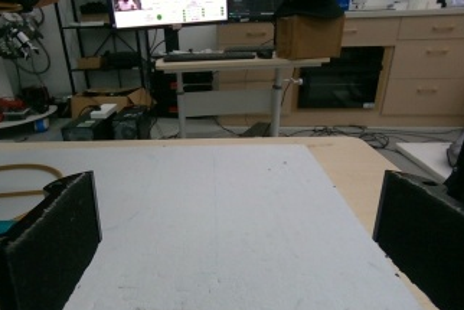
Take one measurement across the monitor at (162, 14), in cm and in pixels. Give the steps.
Actual span ≈ 59.4 cm
Edges: (111, 14), (226, 14)
Apparent span = 226 − 111 = 115 px
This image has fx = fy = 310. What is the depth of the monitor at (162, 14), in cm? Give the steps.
Distance from the camera = focal length × actual span / apparent span = 310 × 59.4 / 115 = 160.1 cm
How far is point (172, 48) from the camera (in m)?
1.769
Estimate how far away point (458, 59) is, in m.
2.251
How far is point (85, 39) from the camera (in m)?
3.151
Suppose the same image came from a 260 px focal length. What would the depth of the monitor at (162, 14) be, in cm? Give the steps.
Distance from the camera = focal length × actual span / apparent span = 260 × 59.4 / 115 = 134.3 cm
